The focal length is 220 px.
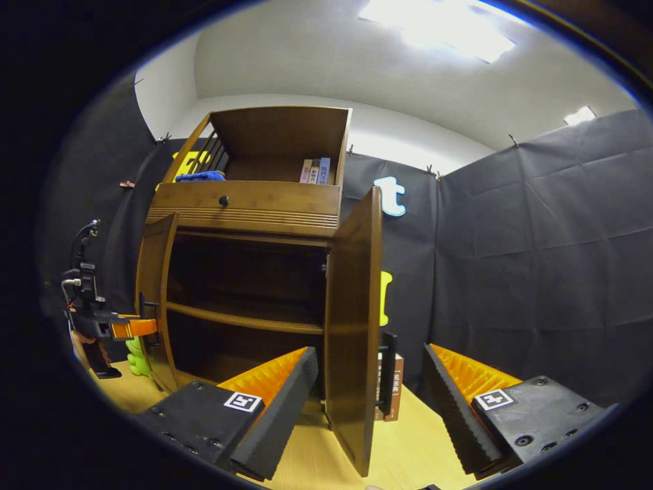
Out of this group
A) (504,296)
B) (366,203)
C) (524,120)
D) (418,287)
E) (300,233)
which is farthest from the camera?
(524,120)

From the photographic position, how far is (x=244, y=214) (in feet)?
1.66

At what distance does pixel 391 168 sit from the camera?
4.332ft

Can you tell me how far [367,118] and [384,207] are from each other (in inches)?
52.32

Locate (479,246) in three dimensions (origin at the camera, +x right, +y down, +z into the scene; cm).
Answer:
(74.4, 0.2, 88.5)

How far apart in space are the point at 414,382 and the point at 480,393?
132.8cm

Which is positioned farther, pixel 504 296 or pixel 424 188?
pixel 424 188

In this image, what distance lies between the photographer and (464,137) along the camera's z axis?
202.1 centimetres

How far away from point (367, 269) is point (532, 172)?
1.06m

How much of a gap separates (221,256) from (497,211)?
1.26 meters

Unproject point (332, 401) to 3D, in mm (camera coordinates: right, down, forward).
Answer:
(-8, 383, 361)

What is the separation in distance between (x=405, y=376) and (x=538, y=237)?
1098 millimetres

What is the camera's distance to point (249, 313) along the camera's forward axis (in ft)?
1.92

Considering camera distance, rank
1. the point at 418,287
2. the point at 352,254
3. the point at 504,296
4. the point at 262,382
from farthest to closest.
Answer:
the point at 418,287, the point at 504,296, the point at 352,254, the point at 262,382

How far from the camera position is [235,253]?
0.81 metres

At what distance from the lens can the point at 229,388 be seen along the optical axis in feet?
0.26

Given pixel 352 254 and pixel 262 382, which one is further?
pixel 352 254

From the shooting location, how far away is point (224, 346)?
0.72 metres

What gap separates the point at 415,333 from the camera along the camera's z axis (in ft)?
3.54

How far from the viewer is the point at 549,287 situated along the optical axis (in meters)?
0.47

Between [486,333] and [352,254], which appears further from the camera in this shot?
[486,333]

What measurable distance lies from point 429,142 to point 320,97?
50.48 inches

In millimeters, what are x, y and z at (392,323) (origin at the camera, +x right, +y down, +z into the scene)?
(346, 492, 1088)
